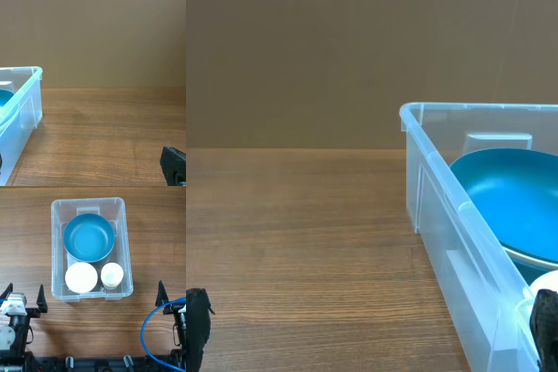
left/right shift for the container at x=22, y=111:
left 0.125 metres
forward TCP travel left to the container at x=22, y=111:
0.211 metres
